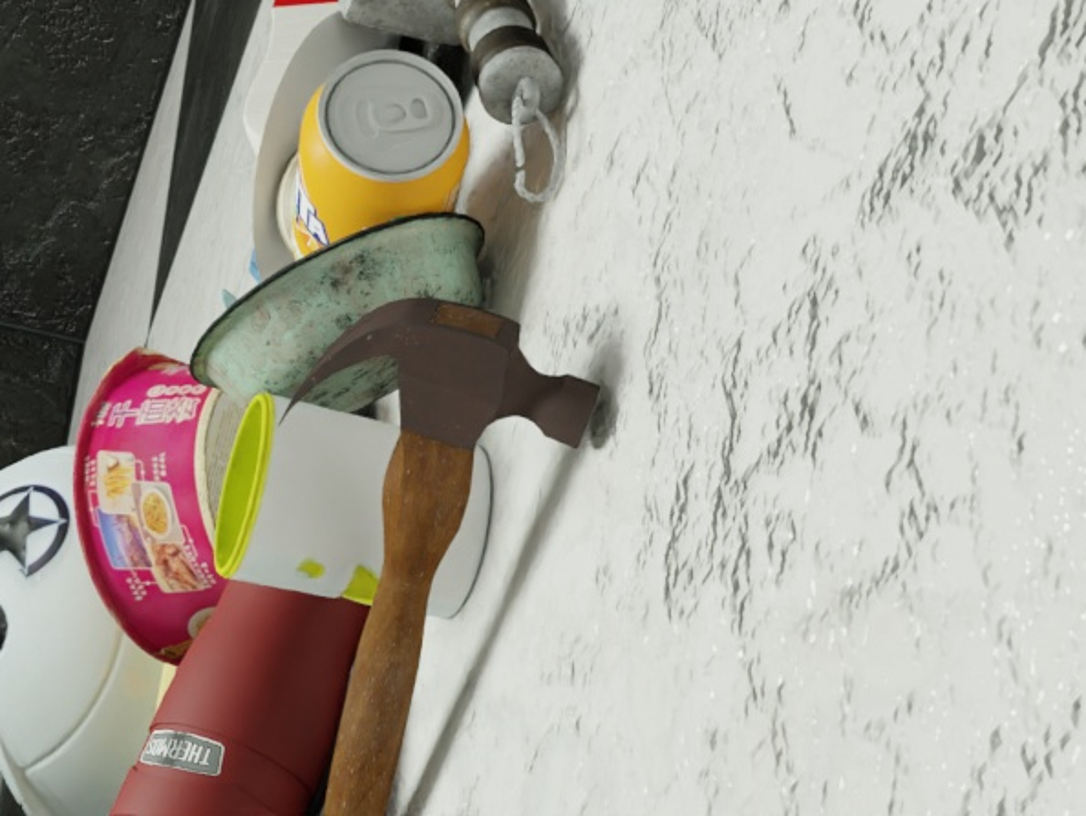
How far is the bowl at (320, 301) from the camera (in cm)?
80.6
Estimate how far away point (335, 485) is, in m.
0.71
